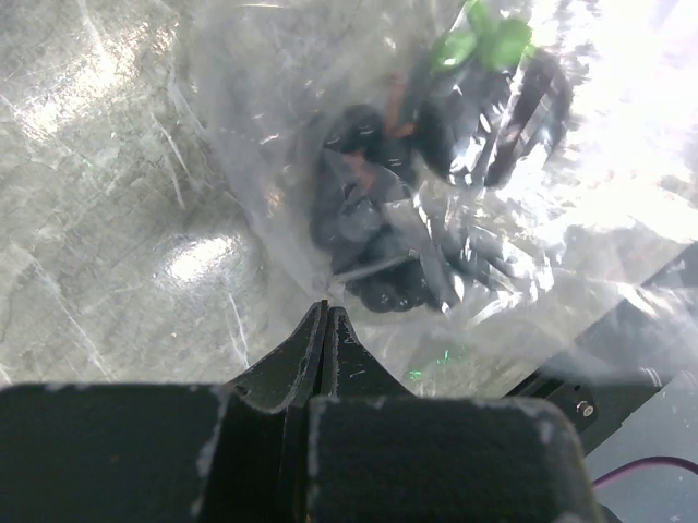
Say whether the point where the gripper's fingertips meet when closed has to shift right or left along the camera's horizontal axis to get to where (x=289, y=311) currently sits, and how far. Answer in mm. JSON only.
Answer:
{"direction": "left", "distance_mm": 25}

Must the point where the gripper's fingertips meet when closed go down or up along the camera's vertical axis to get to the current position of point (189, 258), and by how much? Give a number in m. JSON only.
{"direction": "up", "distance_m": 0.020}

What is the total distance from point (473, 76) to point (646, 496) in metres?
0.507

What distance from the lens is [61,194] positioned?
17.6 cm

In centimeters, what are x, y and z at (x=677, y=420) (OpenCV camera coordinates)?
(32.7, 15.4, 41.8)

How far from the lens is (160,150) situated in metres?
0.182

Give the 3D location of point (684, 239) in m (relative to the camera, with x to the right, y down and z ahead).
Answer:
(0.260, -0.019, 0.325)

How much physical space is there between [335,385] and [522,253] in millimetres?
223

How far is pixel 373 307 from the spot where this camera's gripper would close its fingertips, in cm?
8.8

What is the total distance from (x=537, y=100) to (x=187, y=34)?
0.167m

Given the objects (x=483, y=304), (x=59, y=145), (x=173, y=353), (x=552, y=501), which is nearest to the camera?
(x=552, y=501)

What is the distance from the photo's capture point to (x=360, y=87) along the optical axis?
0.199 m

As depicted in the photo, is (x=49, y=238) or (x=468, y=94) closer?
(x=49, y=238)

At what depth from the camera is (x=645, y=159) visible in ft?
0.919

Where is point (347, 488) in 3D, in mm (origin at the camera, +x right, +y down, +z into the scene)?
(0, 15, 29)

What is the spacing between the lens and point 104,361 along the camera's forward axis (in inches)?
8.17

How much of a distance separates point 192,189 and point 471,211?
0.151 meters

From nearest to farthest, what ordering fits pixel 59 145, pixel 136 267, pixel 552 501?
pixel 552 501 < pixel 59 145 < pixel 136 267

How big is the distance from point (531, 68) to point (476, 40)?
0.032m

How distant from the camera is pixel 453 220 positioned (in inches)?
9.57

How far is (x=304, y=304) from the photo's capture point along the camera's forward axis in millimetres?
234

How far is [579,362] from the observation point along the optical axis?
334mm

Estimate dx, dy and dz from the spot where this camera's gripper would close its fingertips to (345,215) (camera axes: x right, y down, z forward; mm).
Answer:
(5, -42, 59)

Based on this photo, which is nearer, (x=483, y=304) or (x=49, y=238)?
(x=49, y=238)

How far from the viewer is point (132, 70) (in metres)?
0.168

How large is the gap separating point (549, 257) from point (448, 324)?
0.263 feet

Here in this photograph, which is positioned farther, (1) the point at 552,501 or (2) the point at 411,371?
(2) the point at 411,371
